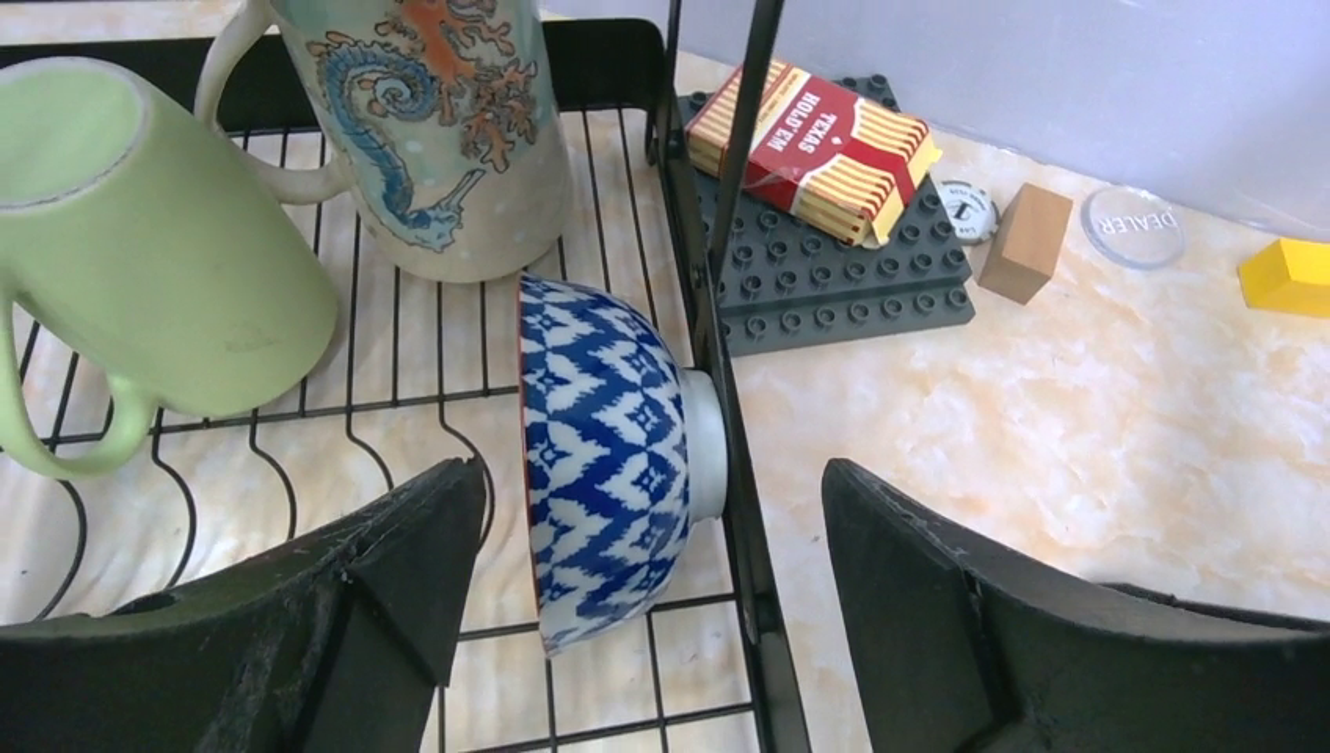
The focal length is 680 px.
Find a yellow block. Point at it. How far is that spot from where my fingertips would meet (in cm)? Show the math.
Where the fingertips would meet: pixel (647, 474), depth ≈ 14.9 cm
Yellow block: pixel (1285, 275), depth ≈ 31.6 cm
Ahead = object depth - fingertip depth = 31.6 - 14.9 = 16.7 cm
Right of the fingertips ≈ 29.6 cm
Down from the fingertips ≈ -7.0 cm
Straight-line distance = √(ahead² + right² + down²) = √(16.7² + 29.6² + (-7.0)²) = 34.7 cm
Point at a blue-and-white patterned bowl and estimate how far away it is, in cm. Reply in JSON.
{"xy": [606, 455], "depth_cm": 16.4}
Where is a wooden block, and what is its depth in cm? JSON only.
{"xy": [1029, 245], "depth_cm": 31.2}
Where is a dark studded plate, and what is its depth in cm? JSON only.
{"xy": [832, 275], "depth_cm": 30.0}
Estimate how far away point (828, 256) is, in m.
0.308
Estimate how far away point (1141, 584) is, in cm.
27.2
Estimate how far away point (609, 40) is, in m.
0.306
